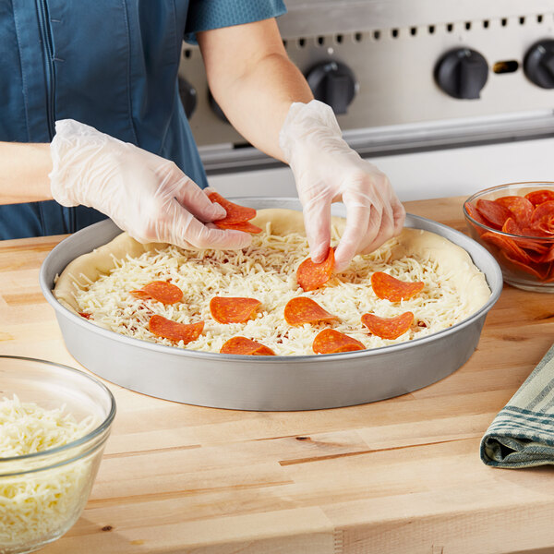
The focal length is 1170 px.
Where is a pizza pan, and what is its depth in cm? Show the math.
Pixel: (269, 370)
Edges: (66, 344), (472, 352)
Size in pixels = √((472 − 66)² + (352 − 344)²) = 406 px
Real size ≈ 31.6 cm
Depth = focal length × real size / size in pixels = 1170 × 31.6 / 406 = 91.1 cm
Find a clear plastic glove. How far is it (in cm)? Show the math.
Pixel: (135, 189)
Edges: (50, 145), (244, 246)
Size in pixels = √((244 − 50)² + (246 − 145)²) = 219 px
Real size ≈ 19.9 cm
Depth = focal length × real size / size in pixels = 1170 × 19.9 / 219 = 106.3 cm
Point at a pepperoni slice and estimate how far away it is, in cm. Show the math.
Pixel: (246, 347)
Edges: (222, 345), (274, 353)
Size in pixels = √((274 − 222)² + (353 − 345)²) = 53 px
Real size ≈ 4.2 cm
Depth = focal length × real size / size in pixels = 1170 × 4.2 / 53 = 92.7 cm
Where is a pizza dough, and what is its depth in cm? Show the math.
Pixel: (271, 323)
Edges: (54, 290), (486, 283)
Size in pixels = √((486 − 54)² + (290 − 283)²) = 432 px
Real size ≈ 39.5 cm
Depth = focal length × real size / size in pixels = 1170 × 39.5 / 432 = 107.0 cm
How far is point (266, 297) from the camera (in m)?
1.052
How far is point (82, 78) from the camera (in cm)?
122.4
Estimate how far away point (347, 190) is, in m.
1.080
